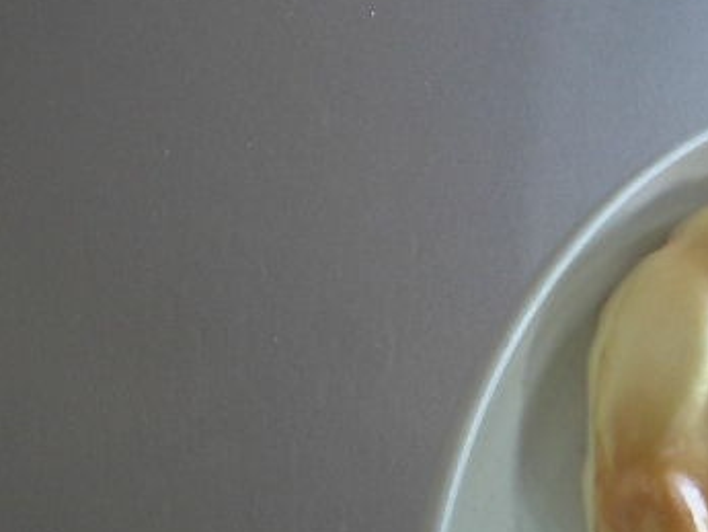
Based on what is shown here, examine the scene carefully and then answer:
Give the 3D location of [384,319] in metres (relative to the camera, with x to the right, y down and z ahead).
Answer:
(0.010, 0.017, 0.306)

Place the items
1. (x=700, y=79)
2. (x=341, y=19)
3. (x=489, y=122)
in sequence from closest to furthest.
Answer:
(x=341, y=19), (x=489, y=122), (x=700, y=79)

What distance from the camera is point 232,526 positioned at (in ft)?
0.924

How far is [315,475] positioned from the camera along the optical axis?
11.57 inches

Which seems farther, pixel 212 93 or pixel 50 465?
pixel 212 93

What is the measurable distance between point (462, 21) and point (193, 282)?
0.128m

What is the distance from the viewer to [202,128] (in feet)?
0.914

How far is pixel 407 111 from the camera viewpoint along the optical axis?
12.25 inches

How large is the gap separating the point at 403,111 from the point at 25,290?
131mm

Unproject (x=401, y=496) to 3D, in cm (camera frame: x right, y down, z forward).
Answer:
(1.5, 7.4, 30.7)

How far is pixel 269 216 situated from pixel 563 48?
5.05 inches

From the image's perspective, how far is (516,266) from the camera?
328mm

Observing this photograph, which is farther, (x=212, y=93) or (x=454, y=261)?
(x=454, y=261)

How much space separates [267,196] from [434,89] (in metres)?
0.070

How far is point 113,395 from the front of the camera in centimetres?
26.7

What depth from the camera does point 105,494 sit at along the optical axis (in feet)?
0.870

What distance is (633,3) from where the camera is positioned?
14.01 inches

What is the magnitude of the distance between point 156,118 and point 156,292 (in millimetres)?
50

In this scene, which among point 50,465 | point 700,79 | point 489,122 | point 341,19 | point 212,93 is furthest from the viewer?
point 700,79

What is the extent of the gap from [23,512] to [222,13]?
15.3 centimetres

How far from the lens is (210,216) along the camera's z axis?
0.916 ft

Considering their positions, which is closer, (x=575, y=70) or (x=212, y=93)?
(x=212, y=93)

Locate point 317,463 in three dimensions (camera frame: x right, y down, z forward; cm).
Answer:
(-1.1, 6.1, 29.4)
